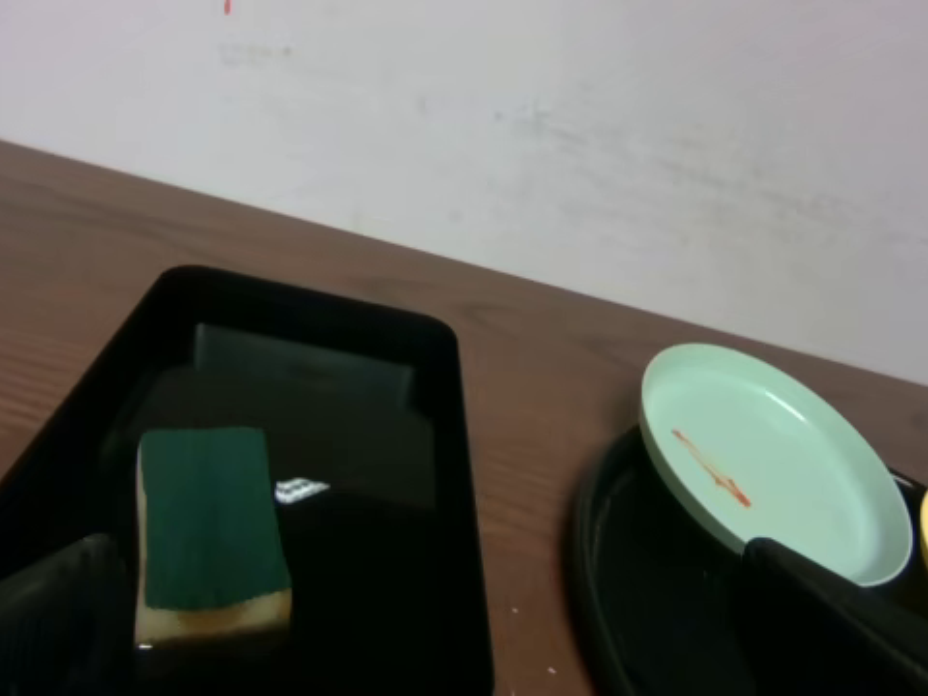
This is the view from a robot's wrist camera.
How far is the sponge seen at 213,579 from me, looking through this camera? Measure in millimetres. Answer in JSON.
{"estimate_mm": 253}
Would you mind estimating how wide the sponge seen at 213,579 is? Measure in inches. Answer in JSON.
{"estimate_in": 2.2}
